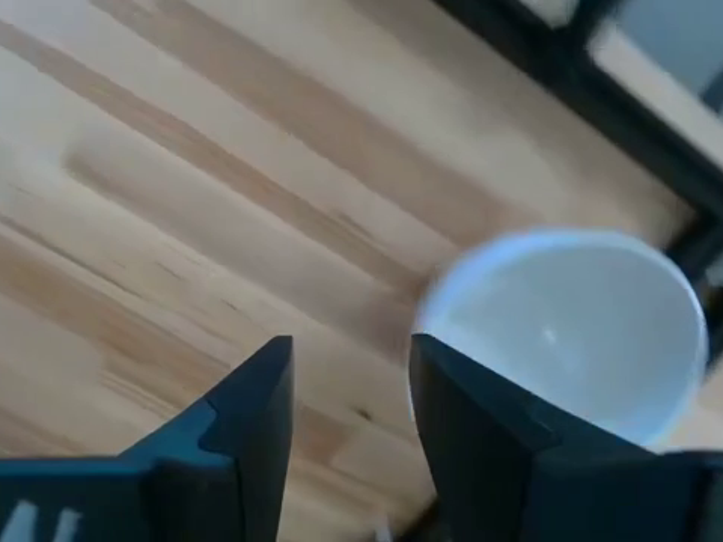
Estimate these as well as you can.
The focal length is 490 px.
With 9.9 centimeters more along my pointing direction, would I still be short of the lone white bowl seen at x=567, y=339? Answer: yes
State the lateral offset of the lone white bowl seen at x=567, y=339 with respect to the gripper tips. Answer: 15.4 centimeters to the right, roughly.
